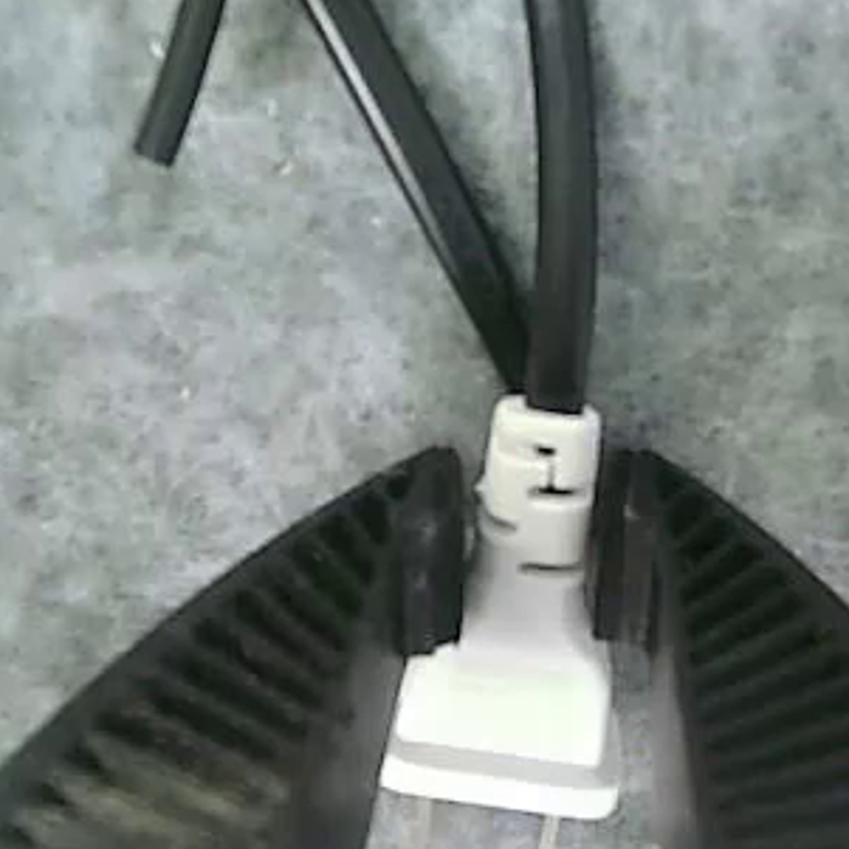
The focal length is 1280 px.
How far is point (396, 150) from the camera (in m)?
0.119
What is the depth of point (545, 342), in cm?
11.8
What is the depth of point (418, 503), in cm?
11.8
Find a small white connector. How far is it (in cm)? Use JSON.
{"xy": [503, 726], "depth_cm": 12.7}
